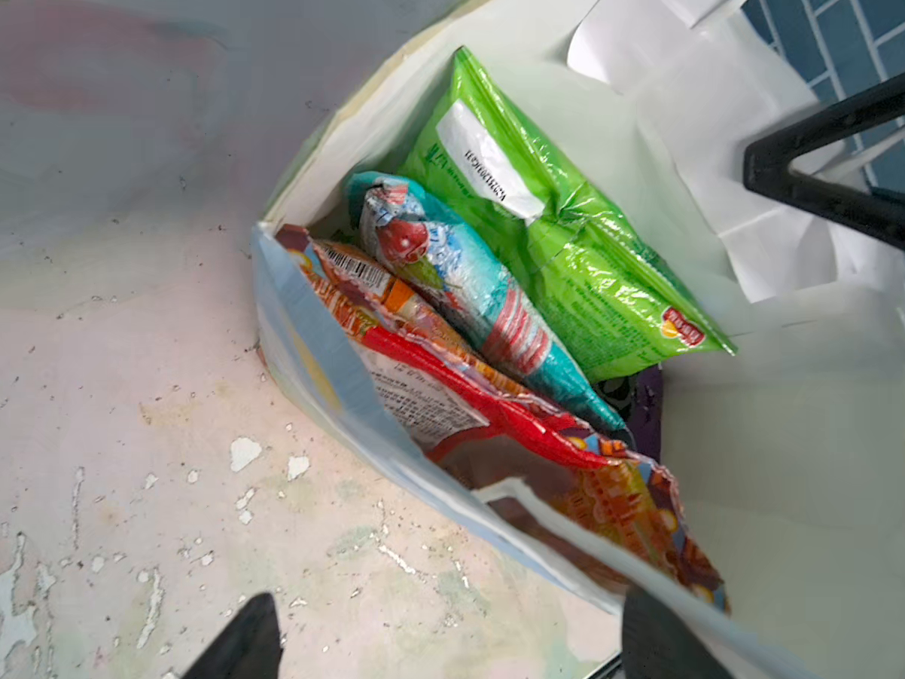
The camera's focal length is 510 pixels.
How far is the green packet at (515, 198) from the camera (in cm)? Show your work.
Physical size ≈ 14.0 cm
Opposite edges: (434, 109), (664, 359)
Size in the image = √((664 − 434)² + (359 − 109)²) = 340 px
Distance from the camera = focal length × physical size ÷ size in the image = 510 × 14.0 ÷ 340 = 21.0 cm
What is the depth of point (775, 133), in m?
0.163
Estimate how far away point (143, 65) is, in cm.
34.3
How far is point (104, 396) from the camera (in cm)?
30.5
